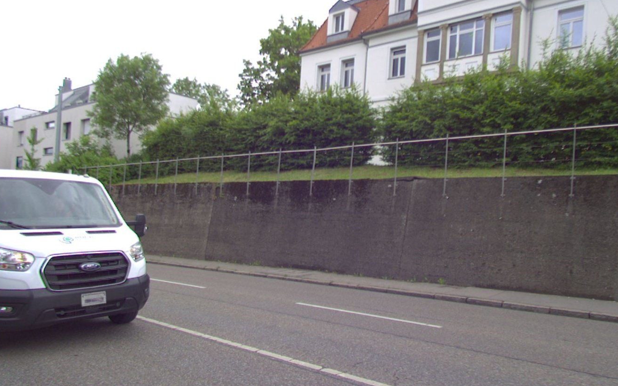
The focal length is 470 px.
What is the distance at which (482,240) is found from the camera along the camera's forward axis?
37.1ft

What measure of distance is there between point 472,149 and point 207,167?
1385 centimetres

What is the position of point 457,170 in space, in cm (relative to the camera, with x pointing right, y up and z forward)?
(460, 67, 1446)

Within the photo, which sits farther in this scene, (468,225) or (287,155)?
(287,155)

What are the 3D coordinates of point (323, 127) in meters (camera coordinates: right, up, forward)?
(0.56, 2.46, 18.02)

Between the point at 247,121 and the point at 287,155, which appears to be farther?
the point at 247,121

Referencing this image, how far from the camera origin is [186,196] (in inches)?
786

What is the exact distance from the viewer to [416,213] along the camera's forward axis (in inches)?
497

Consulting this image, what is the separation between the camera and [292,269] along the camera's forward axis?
1506cm

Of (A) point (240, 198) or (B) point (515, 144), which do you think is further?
(A) point (240, 198)

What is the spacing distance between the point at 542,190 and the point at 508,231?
1.18m

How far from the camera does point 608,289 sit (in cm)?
940

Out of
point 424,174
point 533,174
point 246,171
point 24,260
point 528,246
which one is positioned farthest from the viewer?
point 246,171

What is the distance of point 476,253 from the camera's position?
11.3 meters

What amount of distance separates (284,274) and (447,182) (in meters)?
5.46

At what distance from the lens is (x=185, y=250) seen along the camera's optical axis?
19.3 m

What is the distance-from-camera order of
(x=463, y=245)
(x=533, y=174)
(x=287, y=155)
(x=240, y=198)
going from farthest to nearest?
(x=287, y=155), (x=240, y=198), (x=533, y=174), (x=463, y=245)

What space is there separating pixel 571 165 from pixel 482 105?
3.04m

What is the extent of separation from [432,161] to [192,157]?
14.1 metres

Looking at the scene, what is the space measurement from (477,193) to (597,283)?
3.25 metres

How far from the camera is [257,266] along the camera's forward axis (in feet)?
53.4

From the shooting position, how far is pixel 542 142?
13154 mm

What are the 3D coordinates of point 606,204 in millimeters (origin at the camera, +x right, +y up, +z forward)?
(6238, -238, 9761)
